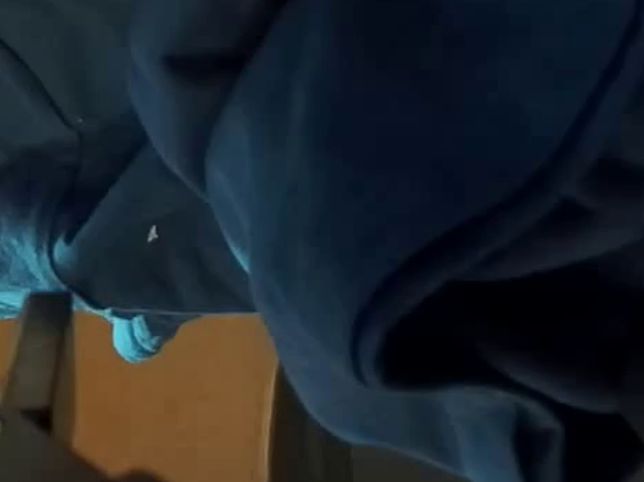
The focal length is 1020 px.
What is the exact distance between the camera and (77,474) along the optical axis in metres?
0.107

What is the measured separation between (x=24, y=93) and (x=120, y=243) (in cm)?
5.3

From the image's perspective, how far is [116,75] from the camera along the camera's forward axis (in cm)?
27.3

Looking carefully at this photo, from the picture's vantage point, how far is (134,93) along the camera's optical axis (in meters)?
0.257

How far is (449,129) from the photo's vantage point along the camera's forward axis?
0.587 ft

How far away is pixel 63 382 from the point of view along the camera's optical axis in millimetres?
127

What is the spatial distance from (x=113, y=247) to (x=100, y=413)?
0.394 m

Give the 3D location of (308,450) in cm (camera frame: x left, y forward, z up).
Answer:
(1.2, 73.6, -14.9)

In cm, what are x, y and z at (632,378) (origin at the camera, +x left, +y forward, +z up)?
(-4.8, 17.0, -2.2)

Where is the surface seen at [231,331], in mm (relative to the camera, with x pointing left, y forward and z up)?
(61, 683, -61)

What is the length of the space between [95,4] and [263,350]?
1.432ft

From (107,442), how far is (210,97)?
0.468 m

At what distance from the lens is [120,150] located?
11.73 inches

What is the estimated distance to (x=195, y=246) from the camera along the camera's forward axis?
0.297 metres

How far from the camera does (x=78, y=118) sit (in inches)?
11.43

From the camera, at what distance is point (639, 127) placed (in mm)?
177

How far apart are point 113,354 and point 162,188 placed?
422 millimetres
